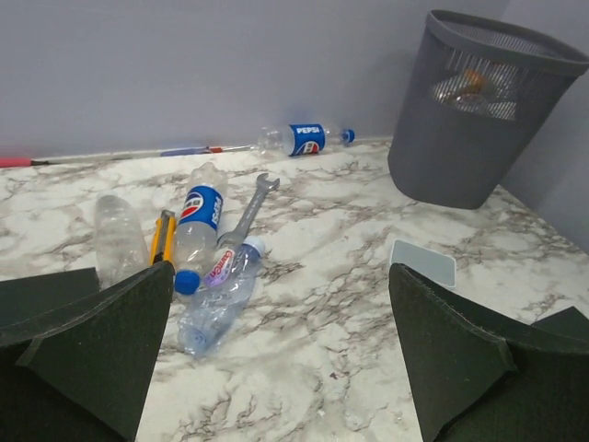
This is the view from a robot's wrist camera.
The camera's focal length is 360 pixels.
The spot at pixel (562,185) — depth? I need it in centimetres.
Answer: The camera is 73.6 centimetres from the spot at pixel (562,185).
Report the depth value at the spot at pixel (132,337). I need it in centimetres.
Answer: Estimated at 11.2 centimetres.
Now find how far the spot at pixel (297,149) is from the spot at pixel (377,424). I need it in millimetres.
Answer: Estimated: 529 millimetres.
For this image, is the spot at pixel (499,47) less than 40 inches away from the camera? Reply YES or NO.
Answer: YES
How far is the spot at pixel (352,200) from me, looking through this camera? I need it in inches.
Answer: Close to 27.1 inches.
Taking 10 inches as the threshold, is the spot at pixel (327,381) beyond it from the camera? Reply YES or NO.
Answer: YES
